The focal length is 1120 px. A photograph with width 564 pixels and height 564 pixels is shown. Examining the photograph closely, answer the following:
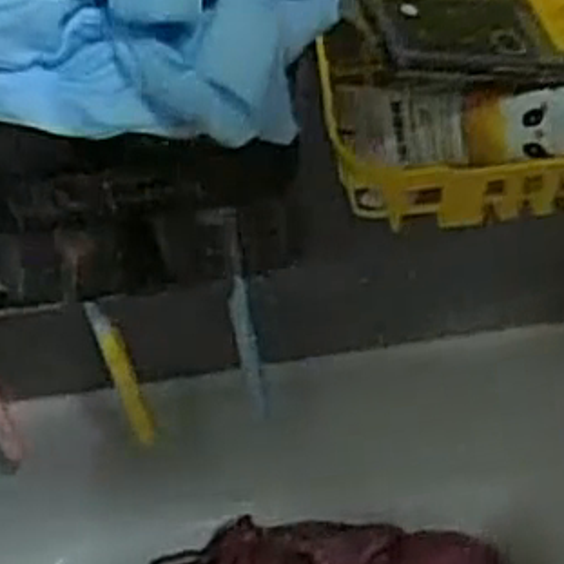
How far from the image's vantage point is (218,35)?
0.384m

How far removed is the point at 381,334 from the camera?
752 millimetres

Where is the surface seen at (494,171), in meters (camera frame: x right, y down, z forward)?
(0.092, -0.048, 0.481)

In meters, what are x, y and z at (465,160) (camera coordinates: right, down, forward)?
(0.082, -0.054, 0.497)

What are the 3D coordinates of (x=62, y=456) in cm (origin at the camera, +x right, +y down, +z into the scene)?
(-13.0, 10.5, 68.7)

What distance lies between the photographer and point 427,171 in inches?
18.89

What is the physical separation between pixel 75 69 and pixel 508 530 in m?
0.394

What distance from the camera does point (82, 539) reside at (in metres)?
0.670

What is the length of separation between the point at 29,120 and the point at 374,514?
36.3 centimetres

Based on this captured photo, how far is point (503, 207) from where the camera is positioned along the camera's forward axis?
508 millimetres

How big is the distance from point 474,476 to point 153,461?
195 millimetres

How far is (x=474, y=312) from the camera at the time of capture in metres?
0.743

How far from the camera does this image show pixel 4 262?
492 millimetres

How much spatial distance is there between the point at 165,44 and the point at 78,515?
37.1 centimetres

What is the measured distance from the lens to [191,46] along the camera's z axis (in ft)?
1.260

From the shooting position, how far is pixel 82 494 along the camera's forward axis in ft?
2.227
